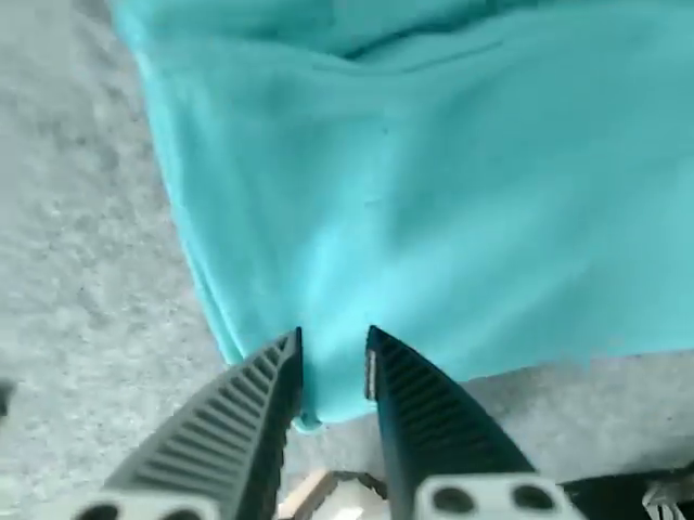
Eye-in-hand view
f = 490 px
[request] Which lies at a shorter distance from the camera: the point at x=406, y=40 or the point at x=22, y=483?
[reply] the point at x=406, y=40
[request] I'd like the distance from the camera to the point at x=485, y=106. (in centimeters)
[reply] 13.5 centimeters
[request] Do you think the point at x=46, y=281 or the point at x=36, y=469 is closer to the camera?
[reply] the point at x=46, y=281
[request] Taking the point at x=127, y=47 as the reference, how far behind it is the point at x=191, y=374 in depth, in centimeters?
[reply] 6.7 centimeters
[request] Quick check: how far is the point at x=127, y=47 from the point at x=46, y=281, in centimeters?
[reply] 7.9 centimeters
